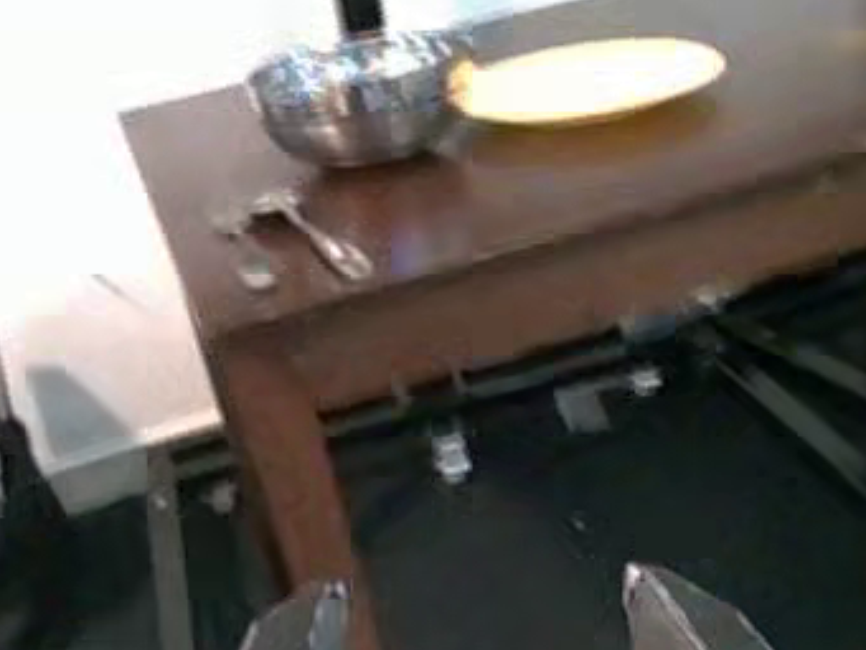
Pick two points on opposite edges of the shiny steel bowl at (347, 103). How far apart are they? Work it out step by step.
Actual span ~ 12.6 cm
Endpoints: (263, 118), (449, 87)
Apparent span = sqrt((449 - 263)**2 + (118 - 87)**2) = 189 px
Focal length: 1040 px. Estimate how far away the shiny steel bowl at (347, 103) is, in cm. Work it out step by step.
Distance = focal length * actual span / apparent span = 1040 * 12.6 / 189 = 69.3 cm
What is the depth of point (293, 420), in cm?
57.1
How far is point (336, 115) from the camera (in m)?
0.682
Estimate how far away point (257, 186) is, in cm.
72.9
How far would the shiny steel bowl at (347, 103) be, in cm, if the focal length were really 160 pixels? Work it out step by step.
Distance = focal length * actual span / apparent span = 160 * 12.6 / 189 = 10.7 cm
